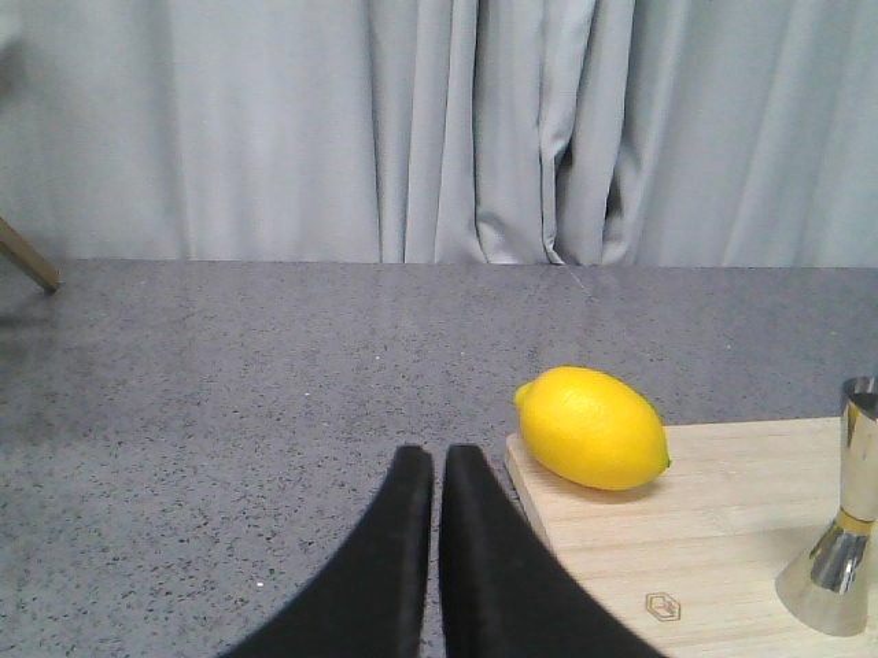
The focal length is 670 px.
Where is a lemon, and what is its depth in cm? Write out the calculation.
Position in the image: (593, 427)
Edge pixels: (539, 377), (644, 482)
Apparent size = √((644 - 539)² + (482 - 377)²) = 148 px
Physical size ≈ 8.1 cm
Distance from the camera = focal length · physical size / apparent size = 670 · 8.1 / 148 = 36.7 cm
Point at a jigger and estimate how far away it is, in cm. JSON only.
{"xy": [847, 550], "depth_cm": 31.4}
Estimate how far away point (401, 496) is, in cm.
9.3
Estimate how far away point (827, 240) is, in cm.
83.0
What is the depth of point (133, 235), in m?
0.679
